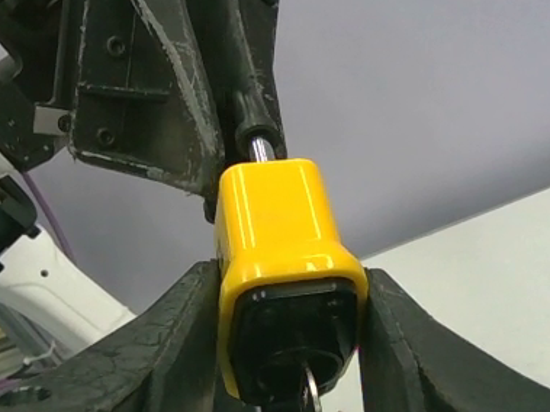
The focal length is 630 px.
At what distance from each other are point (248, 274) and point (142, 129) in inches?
3.83

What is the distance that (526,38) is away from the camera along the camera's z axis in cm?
76.2

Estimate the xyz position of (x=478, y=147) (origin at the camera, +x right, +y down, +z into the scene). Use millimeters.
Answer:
(273, -79, 834)

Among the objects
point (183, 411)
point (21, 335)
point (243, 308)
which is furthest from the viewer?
point (21, 335)

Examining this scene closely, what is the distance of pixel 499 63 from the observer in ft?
2.541

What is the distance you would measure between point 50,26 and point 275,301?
232 mm

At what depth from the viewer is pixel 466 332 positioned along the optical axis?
2.287 feet

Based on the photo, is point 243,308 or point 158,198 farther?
point 158,198

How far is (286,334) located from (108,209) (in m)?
0.719

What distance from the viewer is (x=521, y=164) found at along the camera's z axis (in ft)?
2.822

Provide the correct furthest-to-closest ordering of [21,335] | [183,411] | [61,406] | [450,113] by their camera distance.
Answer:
[21,335]
[450,113]
[183,411]
[61,406]

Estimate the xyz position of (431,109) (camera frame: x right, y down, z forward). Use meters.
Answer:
(0.200, -0.123, 0.796)

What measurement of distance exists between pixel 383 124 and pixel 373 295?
2.284 ft

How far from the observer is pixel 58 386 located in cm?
7.8

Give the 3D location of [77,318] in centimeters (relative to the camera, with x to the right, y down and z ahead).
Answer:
(-17.1, 9.8, 55.5)

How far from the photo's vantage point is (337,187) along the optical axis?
32.95 inches

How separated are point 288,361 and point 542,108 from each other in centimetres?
79.2

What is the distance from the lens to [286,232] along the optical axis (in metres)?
0.130

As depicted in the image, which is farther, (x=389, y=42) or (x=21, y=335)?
(x=21, y=335)

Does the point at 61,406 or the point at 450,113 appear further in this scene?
the point at 450,113

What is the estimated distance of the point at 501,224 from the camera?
0.807 meters

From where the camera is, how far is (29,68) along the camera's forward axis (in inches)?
12.46

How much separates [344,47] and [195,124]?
602mm
